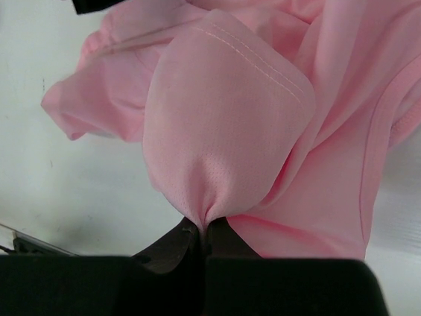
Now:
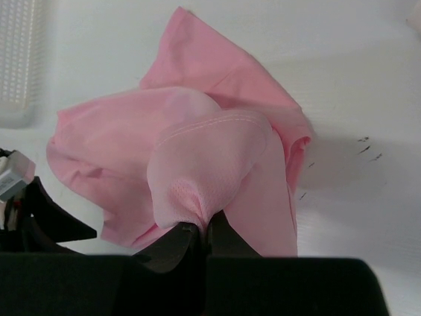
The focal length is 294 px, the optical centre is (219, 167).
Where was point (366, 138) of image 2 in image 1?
out of view
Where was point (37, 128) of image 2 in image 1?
out of view
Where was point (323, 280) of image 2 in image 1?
on the gripper
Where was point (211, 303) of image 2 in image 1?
on the gripper
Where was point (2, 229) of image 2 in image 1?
out of view
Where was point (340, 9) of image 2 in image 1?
out of view
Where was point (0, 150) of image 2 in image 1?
out of view
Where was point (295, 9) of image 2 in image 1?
out of view
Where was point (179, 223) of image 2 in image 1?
on the gripper
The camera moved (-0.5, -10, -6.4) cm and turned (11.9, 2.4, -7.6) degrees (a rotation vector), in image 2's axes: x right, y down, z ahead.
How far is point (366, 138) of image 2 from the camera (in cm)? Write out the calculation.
Match in image 1: out of view, so can't triangulate
Depth ≈ 30.3 cm
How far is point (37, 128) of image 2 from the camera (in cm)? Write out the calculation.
Match in image 1: out of view, so can't triangulate
Depth ≈ 58.5 cm
